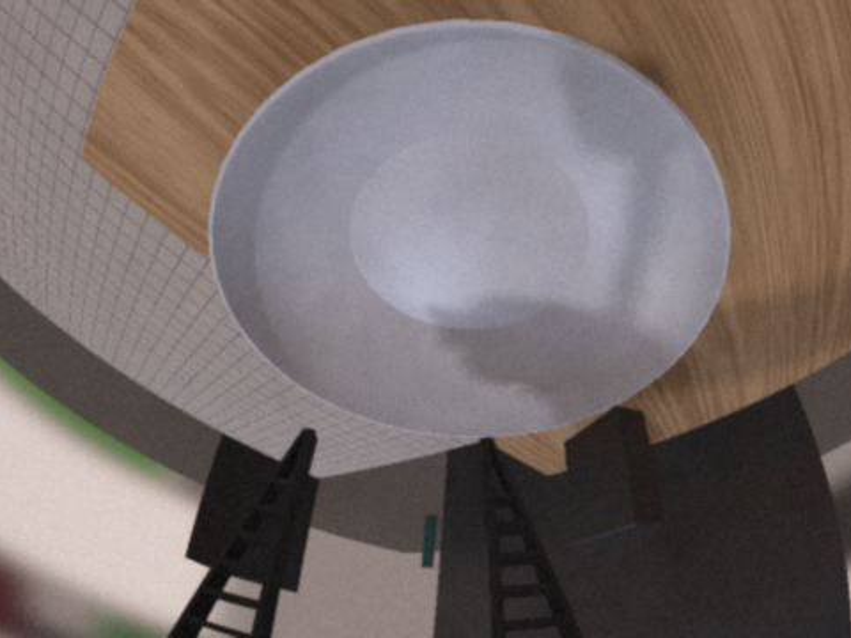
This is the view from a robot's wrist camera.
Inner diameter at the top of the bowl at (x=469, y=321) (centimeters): 21.4
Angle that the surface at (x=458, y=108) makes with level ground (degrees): 26
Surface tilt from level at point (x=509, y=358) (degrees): 30
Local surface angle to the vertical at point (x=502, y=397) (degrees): 39
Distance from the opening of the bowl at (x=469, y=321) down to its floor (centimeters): 4.8
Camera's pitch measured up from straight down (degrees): 48
